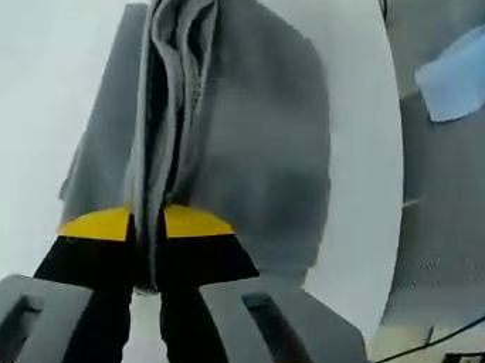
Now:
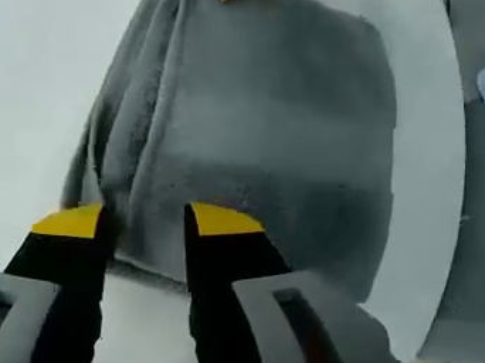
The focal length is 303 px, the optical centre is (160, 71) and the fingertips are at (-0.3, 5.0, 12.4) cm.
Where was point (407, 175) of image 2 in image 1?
[348, 165]
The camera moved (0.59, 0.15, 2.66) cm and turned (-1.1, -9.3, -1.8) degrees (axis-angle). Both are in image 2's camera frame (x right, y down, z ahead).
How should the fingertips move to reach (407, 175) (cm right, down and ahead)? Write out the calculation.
Same point in image 1: (348, 165)
Lens distortion: too large to triangulate
Depth ≈ 16.2 cm
Right of the camera ≈ 19.0 cm
Down from the camera ≈ 8.0 cm
From the fingertips = (right, down, depth) - fingertips = (19.0, 8.0, 16.2) - (-0.3, 5.0, 12.4) = (19.3, 3.0, 3.8) cm
Is that point where the fingertips would close? no
